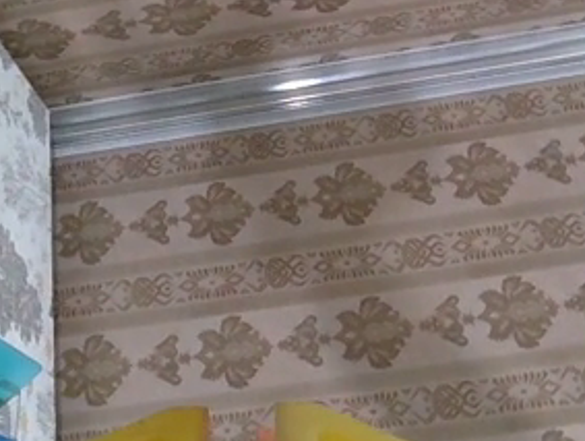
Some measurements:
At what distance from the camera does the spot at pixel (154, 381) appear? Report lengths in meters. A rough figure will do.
0.77 meters.

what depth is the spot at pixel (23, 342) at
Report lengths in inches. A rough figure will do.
26 inches.

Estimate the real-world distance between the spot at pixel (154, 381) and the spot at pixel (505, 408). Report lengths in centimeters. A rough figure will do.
32 centimeters.

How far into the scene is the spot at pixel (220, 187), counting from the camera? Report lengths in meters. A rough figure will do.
0.84 meters.

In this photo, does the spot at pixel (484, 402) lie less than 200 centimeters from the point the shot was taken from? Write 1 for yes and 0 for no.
1

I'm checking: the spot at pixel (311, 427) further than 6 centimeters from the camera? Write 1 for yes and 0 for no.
1

